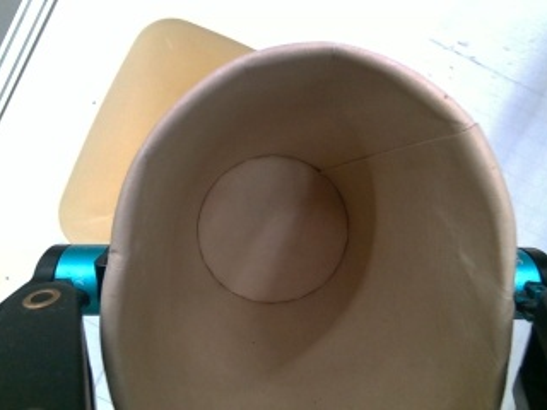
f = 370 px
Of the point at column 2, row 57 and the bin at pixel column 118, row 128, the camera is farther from the point at column 2, row 57.
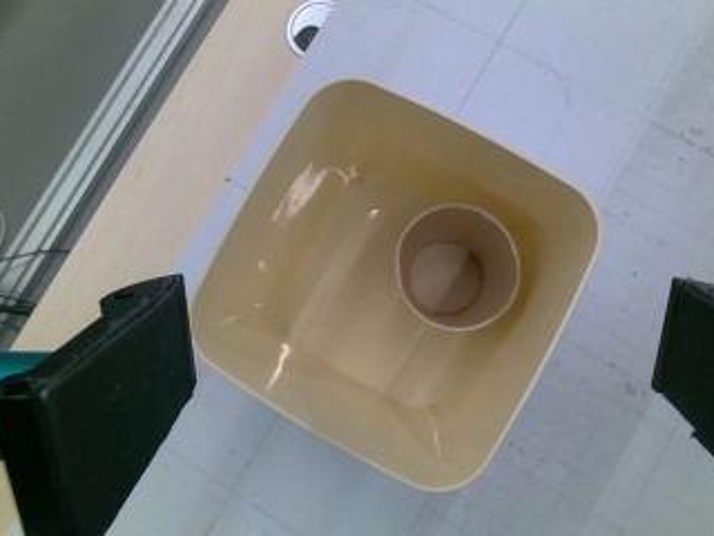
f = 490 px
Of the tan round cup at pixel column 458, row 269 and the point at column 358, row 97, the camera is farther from the tan round cup at pixel column 458, row 269.
